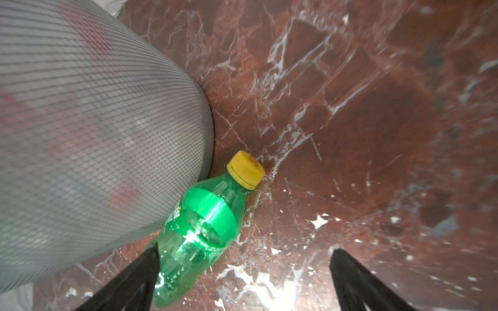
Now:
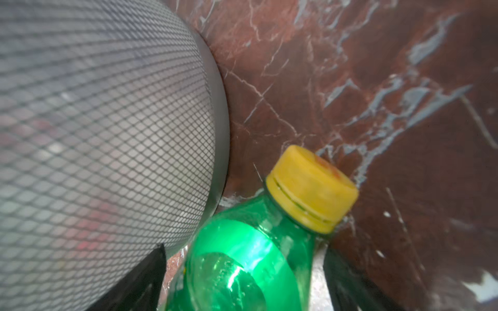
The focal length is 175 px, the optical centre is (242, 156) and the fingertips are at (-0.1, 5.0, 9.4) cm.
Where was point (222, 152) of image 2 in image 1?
[208, 156]
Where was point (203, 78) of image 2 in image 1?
[200, 111]
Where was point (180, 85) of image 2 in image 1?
[187, 115]
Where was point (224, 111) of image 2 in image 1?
[211, 132]
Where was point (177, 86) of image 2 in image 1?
[185, 115]
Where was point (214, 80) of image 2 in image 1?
[207, 113]
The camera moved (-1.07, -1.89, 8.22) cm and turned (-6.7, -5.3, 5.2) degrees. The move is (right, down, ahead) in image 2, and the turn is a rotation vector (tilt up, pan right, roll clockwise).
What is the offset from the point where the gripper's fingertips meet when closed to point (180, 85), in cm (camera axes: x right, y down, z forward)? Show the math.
Match in image 1: (187, 115)
Lens distortion: small
Corrected for the turn = (187, 115) rotated by (6.7, 5.3, -5.2) degrees = (198, 99)
Disparity in x = 198 - 180 = 18 px
Pixels from centre = 198 - 242 = -44 px
Depth = (focal length * move right - pixels from centre * move ahead) / disparity = (175 * (-1.07) - (-44) * 8.22) / 18 = (-187.25 - (-361.68)) / 18 = 174.43 / 18 = 9.7 cm
Right of the camera: about -3.5 cm
Down from the camera: about -3.7 cm
From the fingertips = (right, down, depth) - fingertips = (-3.5, -3.7, 9.7) - (-0.1, 5.0, 9.4) = (-3.4, -8.7, 0.3) cm
Between the fingers? no
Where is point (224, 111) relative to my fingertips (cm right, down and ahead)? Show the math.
Match in image 1: (211, 132)
Lens distortion: small
Corrected for the turn = (211, 132) rotated by (6.7, 5.3, -5.2) degrees = (224, 113)
Disparity in y = 113 - 111 = 2 px, too small to triangulate
Depth: about 11.9 cm
Right of the camera: about -1.2 cm
Down from the camera: about -2.9 cm
From the fingertips = (right, down, depth) - fingertips = (-1.2, -2.9, 11.9) - (-0.1, 5.0, 9.4) = (-1.1, -7.9, 2.5) cm
Between the fingers? no
